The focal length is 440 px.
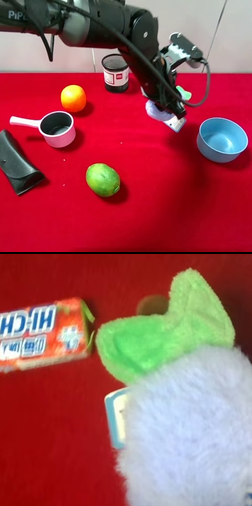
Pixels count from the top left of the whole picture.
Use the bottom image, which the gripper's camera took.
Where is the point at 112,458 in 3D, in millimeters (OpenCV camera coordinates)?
(-7, 42, 233)

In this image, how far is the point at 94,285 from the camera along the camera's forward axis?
0.253m

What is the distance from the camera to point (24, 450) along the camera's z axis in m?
0.233

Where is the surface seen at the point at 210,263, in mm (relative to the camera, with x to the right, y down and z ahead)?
(47, -65, 255)

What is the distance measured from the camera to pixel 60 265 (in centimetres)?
25.6

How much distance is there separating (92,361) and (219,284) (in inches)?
3.24

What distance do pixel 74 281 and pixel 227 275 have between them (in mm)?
86

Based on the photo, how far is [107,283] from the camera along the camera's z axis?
253mm

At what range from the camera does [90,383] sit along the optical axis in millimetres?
241

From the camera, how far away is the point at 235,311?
249 mm

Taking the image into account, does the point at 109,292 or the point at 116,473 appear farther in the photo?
the point at 109,292

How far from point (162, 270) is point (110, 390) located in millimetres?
75

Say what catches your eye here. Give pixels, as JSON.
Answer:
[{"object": "plush", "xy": [209, 454]}]

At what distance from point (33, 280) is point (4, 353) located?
0.052 metres

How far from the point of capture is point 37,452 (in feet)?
0.765

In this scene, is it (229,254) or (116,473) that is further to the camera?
(229,254)

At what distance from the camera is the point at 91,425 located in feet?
0.775
